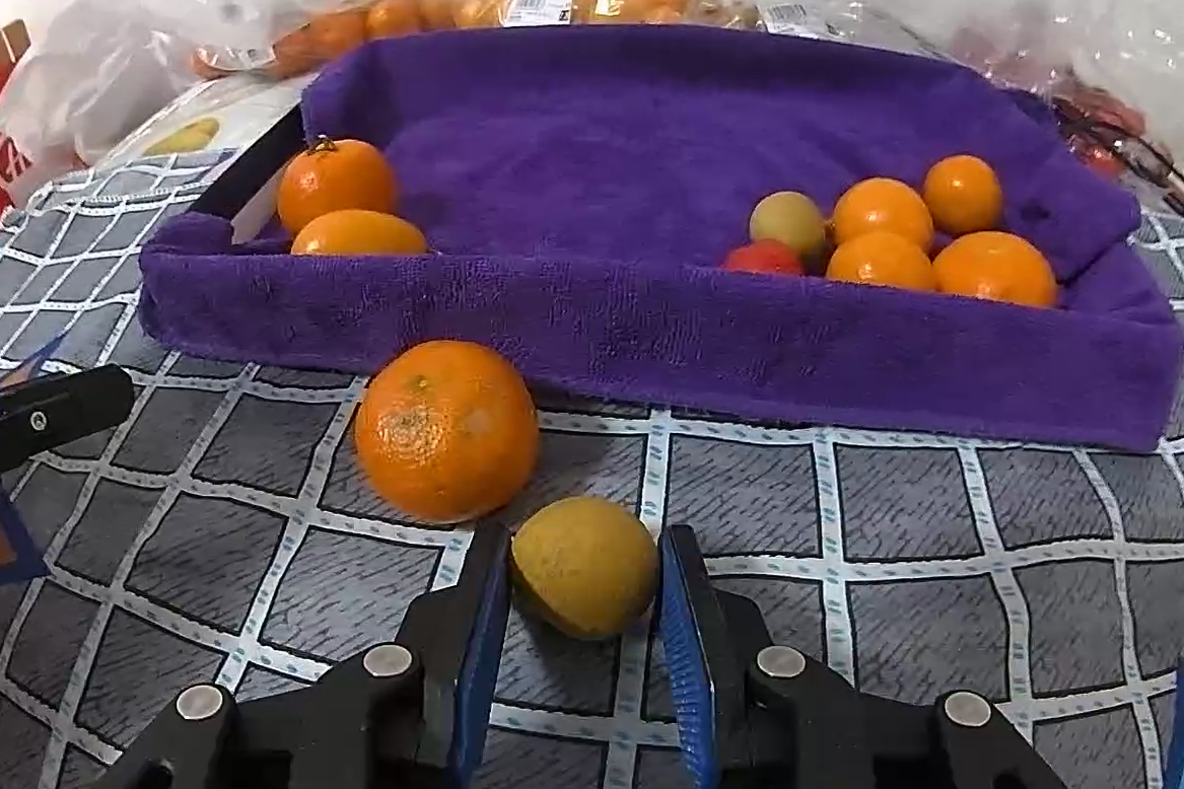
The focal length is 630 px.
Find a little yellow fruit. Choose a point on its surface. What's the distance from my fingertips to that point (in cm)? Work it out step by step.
Where the fingertips would meet: pixel (590, 557), depth ≈ 12.9 cm
Little yellow fruit: pixel (583, 577), depth ≈ 10.2 cm
Forward = object depth − fingertip depth = 10.2 − 12.9 = -2.7 cm
Right of the fingertips ≈ -0.1 cm
Down from the fingertips ≈ -0.4 cm
Total distance = √(forward² + right² + down²) = √((-2.7)² + (-0.1)² + (-0.4)²) = 2.7 cm
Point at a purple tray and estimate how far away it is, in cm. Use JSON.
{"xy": [673, 364], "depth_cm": 14.9}
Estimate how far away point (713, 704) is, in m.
0.069
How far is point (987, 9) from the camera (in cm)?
24.1
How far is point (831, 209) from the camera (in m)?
0.211
